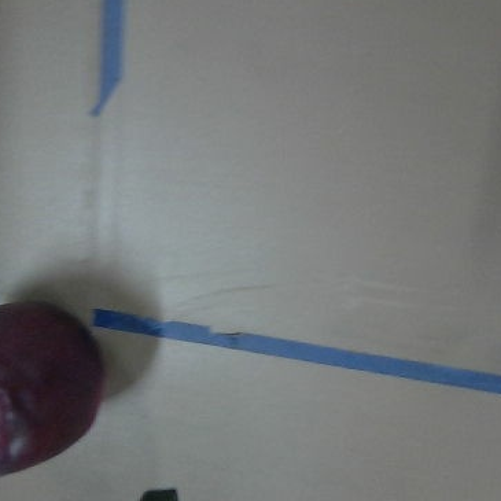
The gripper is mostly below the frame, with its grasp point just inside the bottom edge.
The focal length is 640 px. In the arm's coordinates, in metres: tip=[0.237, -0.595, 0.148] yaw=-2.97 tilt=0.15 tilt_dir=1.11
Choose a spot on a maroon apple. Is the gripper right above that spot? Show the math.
Maroon apple: at (7, 393)
Going straight down, the gripper lands at: (374, 320)
Error right in the image ≈ -0.149 m
Error up in the image ≈ -0.013 m
Image right, in the arm's axes = (cos(yaw), sin(yaw)) = (cos(-2.97), sin(-2.97)) = (-0.985, -0.171)
Image up, in the arm's axes = (-sin(yaw), cos(yaw)) = (0.171, -0.985)
Move = error right × image right + error up × image up = -0.149 × (-0.985, -0.171) + (-0.013) × (0.171, -0.985) = (0.145, 0.038) m
Target = tip + move = (0.237, -0.595) + (0.145, 0.038) = (0.382, -0.557) m
Length of the move = √(0.145² + 0.038²) = 0.150 m
Lined up (within 0.02 m)? 0.150 ≥ 0.02, so no
